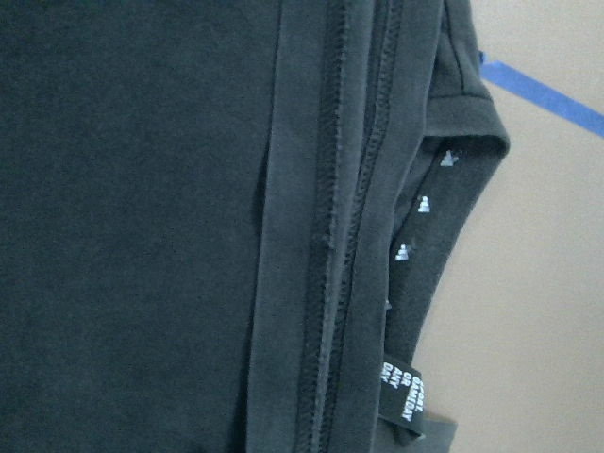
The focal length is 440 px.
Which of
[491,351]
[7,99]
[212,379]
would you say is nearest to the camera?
[7,99]

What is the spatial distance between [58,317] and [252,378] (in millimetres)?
60

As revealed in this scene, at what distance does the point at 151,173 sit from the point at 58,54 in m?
0.040

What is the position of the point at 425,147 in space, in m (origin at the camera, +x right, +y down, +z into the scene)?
(0.047, -0.030, 0.168)

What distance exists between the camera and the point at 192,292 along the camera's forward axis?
133 mm

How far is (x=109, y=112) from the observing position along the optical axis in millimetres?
123

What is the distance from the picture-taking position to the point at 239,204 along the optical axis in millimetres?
137

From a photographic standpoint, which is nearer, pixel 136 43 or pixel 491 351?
pixel 136 43

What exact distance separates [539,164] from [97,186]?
0.176m

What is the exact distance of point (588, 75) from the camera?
0.199m

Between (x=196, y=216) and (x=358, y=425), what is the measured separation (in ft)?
0.296

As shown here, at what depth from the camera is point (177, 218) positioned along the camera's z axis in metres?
0.131

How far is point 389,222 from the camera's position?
15.7 cm

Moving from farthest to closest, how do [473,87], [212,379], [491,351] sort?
1. [491,351]
2. [473,87]
3. [212,379]

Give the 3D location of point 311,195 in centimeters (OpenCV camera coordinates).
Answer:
(0.3, -1.0, 14.4)

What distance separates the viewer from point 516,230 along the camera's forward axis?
188 mm

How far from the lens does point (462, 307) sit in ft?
0.591

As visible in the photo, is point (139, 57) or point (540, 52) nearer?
point (139, 57)

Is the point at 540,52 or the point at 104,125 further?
the point at 540,52

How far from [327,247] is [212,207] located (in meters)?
0.040

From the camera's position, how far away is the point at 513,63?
0.183m

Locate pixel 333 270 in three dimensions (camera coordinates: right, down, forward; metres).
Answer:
(0.010, 0.015, 0.146)

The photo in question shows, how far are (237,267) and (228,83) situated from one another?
0.188 ft
